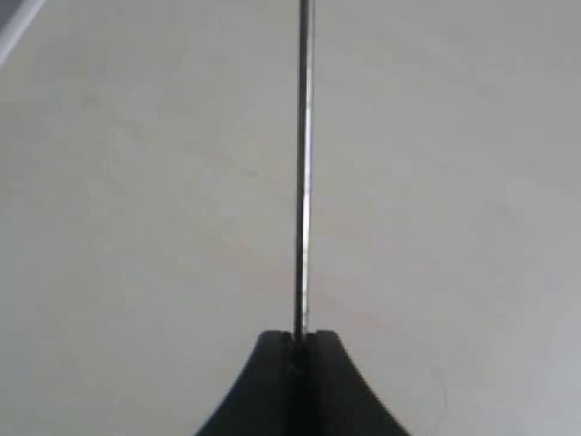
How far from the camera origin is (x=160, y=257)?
244mm

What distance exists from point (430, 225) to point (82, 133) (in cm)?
15.5

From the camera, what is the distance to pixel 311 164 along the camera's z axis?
10.10 inches

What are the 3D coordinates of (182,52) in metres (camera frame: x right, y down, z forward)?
(-0.046, -0.070, 0.248)

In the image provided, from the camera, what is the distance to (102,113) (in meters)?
0.241

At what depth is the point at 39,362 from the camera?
23.5 centimetres

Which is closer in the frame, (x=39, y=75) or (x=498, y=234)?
(x=39, y=75)

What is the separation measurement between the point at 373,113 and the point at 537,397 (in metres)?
0.151

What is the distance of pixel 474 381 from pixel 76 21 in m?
0.231

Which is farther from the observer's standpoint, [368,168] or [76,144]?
[368,168]

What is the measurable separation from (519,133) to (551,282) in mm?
71

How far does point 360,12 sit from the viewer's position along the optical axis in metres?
0.262

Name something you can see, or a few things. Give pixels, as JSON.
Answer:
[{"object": "thin metal skewer", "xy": [303, 141]}]

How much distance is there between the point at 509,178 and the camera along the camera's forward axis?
272mm

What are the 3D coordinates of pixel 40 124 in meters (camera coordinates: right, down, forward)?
(-0.100, -0.038, 0.237)

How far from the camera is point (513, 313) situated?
27.1 centimetres

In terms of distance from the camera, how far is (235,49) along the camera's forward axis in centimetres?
25.2
